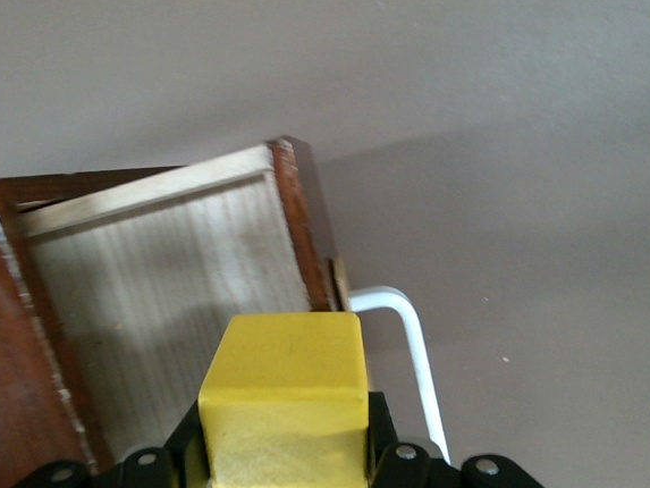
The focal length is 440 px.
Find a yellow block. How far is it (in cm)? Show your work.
Pixel: (283, 398)
Endpoints: (201, 413), (368, 413)
Apparent span = 368 - 201 = 167 px
Real span ≈ 4.7 cm
Depth = focal length * real span / apparent span = 440 * 4.7 / 167 = 12.4 cm
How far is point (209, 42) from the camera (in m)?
0.347
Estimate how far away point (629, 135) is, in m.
0.313
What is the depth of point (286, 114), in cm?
34.9
